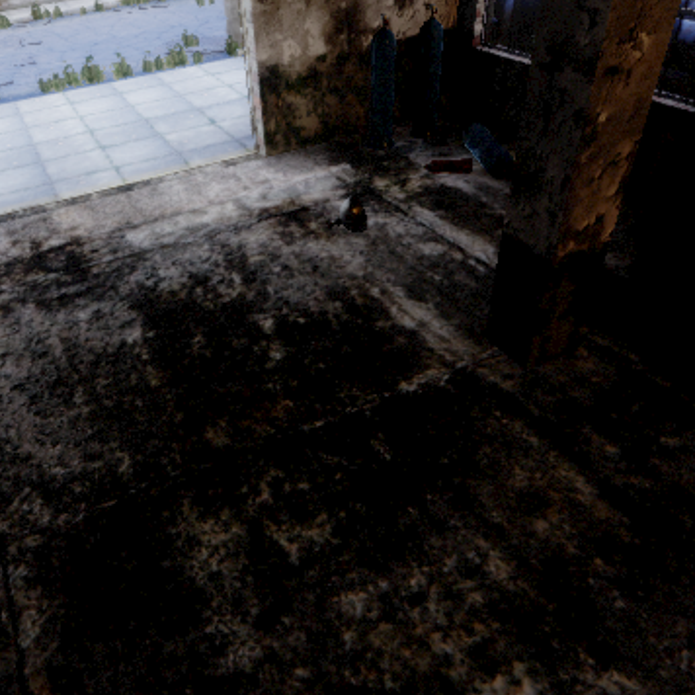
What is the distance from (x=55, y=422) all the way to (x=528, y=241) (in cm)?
401

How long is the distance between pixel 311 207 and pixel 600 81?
14.4ft

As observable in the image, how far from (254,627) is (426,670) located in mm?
999

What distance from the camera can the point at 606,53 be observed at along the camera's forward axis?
401 centimetres

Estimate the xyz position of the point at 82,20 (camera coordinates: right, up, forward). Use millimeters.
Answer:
(-8178, 9936, 19284)

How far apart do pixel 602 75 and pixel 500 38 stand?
34.3 ft

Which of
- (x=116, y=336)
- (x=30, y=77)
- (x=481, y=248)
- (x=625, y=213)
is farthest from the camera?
(x=30, y=77)

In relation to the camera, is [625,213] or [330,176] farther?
[330,176]

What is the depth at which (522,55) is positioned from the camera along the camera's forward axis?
30.0ft

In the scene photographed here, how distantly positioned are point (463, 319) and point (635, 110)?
7.21 ft

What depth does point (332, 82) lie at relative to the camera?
9.39 metres

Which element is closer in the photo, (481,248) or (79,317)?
(79,317)

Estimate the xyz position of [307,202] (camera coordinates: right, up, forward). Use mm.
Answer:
(-554, 1826, 8172)

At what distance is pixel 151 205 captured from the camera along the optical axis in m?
8.24

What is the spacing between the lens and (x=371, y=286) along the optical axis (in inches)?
257

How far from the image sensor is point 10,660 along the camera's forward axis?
10.9 feet

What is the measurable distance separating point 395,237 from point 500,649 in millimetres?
4872

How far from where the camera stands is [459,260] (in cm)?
689

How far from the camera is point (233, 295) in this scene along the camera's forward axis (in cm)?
643

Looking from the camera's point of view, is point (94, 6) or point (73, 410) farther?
point (94, 6)

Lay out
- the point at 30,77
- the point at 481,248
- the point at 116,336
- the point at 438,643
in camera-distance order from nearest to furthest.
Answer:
the point at 438,643 < the point at 116,336 < the point at 481,248 < the point at 30,77

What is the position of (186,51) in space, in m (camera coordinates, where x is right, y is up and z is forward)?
(-3.85, 6.87, 14.97)

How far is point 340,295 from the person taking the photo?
6390 millimetres
